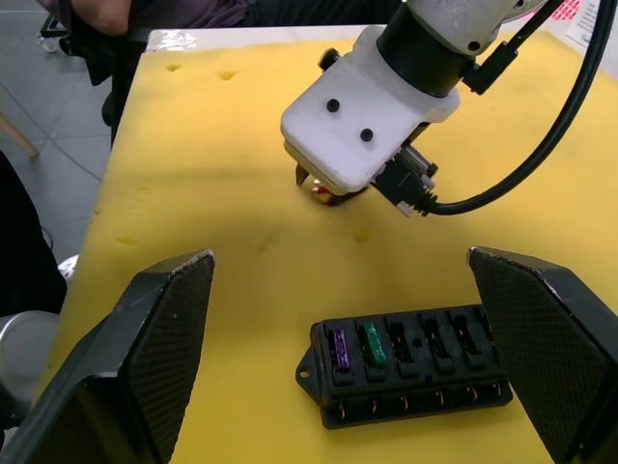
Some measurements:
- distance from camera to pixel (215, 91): 375 mm
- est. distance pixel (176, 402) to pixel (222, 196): 215 mm
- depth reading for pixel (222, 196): 276 mm
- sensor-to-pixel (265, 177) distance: 291 mm
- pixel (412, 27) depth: 168 mm
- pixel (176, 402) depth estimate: 73 mm
